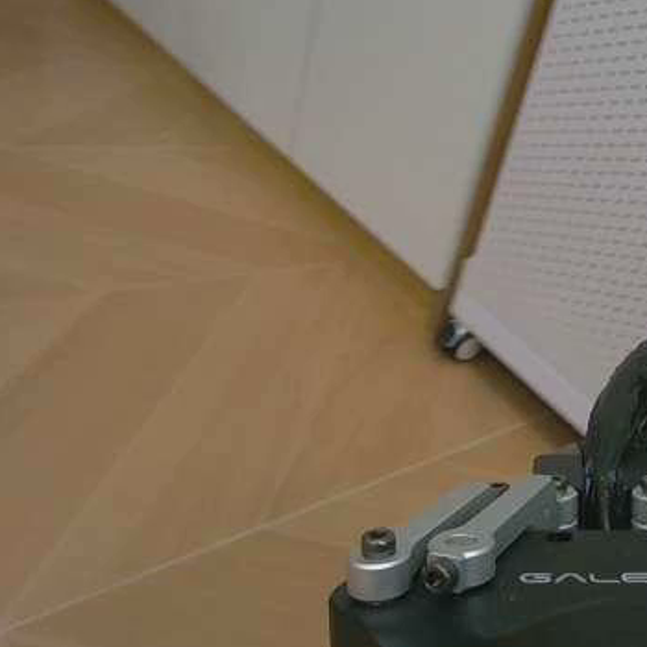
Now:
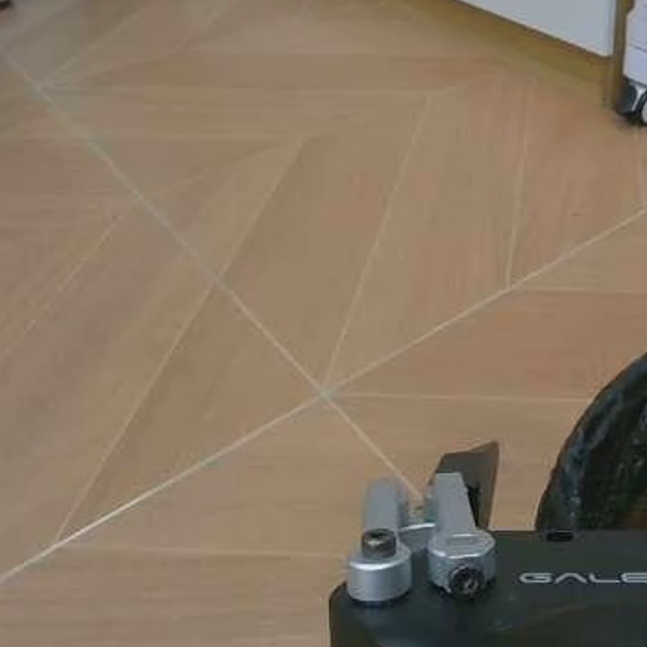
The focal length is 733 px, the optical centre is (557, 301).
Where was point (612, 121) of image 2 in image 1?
[430, 348]
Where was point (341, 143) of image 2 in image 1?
[144, 307]
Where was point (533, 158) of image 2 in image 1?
[339, 372]
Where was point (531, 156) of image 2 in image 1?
[338, 370]
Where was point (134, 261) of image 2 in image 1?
out of view
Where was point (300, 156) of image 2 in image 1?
[92, 312]
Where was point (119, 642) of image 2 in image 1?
out of view
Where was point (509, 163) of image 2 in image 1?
[312, 373]
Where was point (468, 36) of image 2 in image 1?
[322, 215]
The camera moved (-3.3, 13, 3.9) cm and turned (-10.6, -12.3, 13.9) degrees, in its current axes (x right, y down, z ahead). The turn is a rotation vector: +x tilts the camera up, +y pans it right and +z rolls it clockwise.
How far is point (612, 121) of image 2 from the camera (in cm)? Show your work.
Same point in image 1: (430, 348)
Lens distortion: small
Corrected for the turn = (430, 348) rotated by (10.6, 12.3, -13.9) degrees = (586, 223)
Disparity in y = 223 - 121 = 102 px
Pixels from centre = 223 - 301 = -78 px
Depth = (focal length * move down - pixels from centre * move ahead) / disparity = (733 * 13 - (-78) * 3.9) / 102 = (9529 - (-304.2)) / 102 = 9833.2 / 102 = 96.4 cm
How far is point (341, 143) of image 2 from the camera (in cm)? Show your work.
Same point in image 1: (144, 307)
Lens distortion: small
Corrected for the turn = (144, 307) rotated by (10.6, 12.3, -13.9) degrees = (326, 250)
Disparity in y = 250 - 143 = 107 px
Pixels from centre = 250 - 301 = -51 px
Depth = (focal length * move down - pixels from centre * move ahead) / disparity = (733 * 13 - (-51) * 3.9) / 107 = (9529 - (-198.9)) / 107 = 9727.9 / 107 = 90.9 cm
